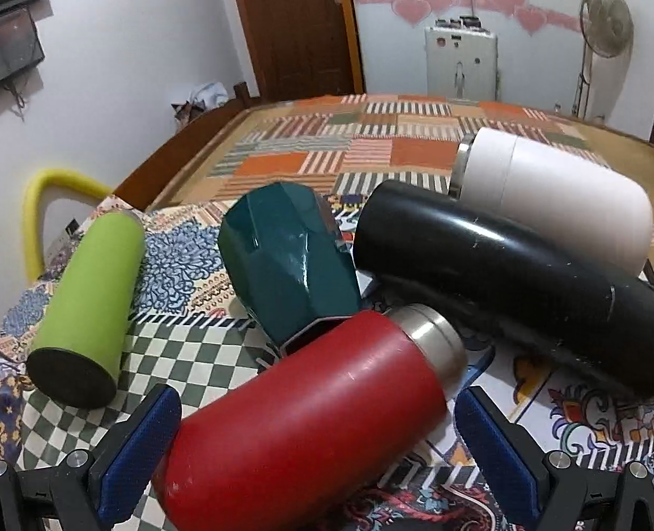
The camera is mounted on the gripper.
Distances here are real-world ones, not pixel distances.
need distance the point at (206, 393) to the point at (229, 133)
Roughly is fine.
roughly 108 cm
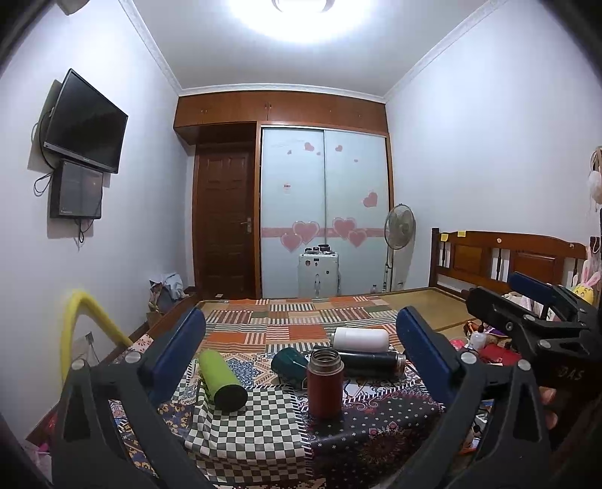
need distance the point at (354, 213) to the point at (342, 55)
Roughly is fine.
roughly 170 cm
